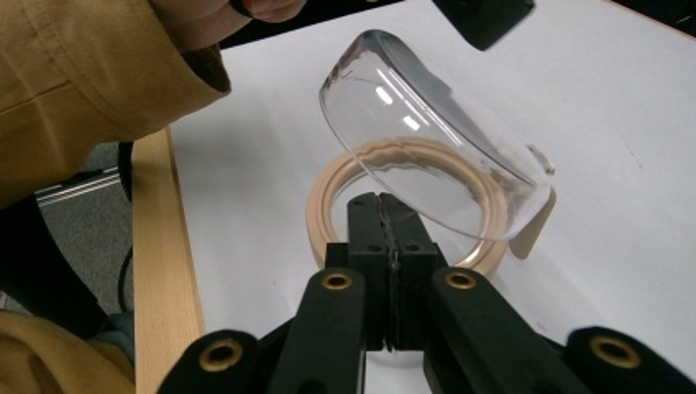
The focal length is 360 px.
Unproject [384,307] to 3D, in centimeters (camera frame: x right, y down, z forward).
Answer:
(0.8, 2.4, 7.8)

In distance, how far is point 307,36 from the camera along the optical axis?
40.8cm

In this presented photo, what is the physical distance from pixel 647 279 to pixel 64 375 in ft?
1.153

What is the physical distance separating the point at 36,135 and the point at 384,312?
23.2 cm

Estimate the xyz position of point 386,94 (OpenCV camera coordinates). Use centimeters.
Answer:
(1.1, -2.8, 9.6)

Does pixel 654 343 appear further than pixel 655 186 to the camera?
No

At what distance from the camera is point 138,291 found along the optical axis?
0.240m

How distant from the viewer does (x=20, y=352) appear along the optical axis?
228 millimetres

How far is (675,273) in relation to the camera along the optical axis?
20.8 cm

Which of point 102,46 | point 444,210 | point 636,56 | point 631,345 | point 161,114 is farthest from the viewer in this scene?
point 636,56

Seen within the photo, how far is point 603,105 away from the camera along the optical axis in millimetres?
302

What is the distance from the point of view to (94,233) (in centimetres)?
105.7

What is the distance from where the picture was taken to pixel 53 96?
7.47 inches

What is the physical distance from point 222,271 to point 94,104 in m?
0.121

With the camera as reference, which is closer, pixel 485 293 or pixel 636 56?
pixel 485 293

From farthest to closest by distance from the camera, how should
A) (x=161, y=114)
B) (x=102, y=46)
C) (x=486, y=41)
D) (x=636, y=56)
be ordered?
(x=636, y=56), (x=161, y=114), (x=102, y=46), (x=486, y=41)

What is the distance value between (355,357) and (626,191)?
275 millimetres

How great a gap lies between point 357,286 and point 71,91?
20.8 centimetres

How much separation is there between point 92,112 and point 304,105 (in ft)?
0.559

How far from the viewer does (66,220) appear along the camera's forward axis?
3.608 ft

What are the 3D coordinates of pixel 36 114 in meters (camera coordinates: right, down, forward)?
(-0.170, -0.045, 0.194)

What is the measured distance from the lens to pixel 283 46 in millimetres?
398

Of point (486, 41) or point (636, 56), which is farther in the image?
point (636, 56)
